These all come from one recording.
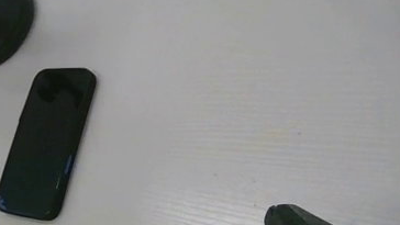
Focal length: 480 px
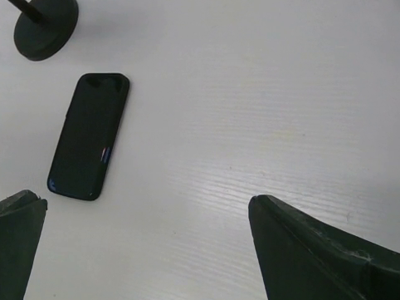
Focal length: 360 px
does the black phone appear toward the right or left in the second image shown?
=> left
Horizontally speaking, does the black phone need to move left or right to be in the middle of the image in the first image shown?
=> right
